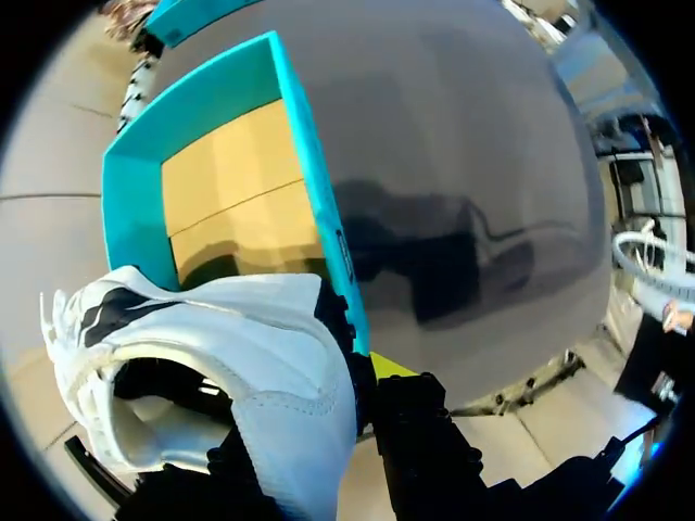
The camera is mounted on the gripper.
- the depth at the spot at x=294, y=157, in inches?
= 11.1
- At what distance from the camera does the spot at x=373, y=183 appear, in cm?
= 29.0
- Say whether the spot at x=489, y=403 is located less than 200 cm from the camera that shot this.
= Yes
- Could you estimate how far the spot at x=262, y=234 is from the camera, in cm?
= 30.1
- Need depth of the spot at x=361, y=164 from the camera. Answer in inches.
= 11.3
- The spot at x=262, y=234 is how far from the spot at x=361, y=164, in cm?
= 16.5
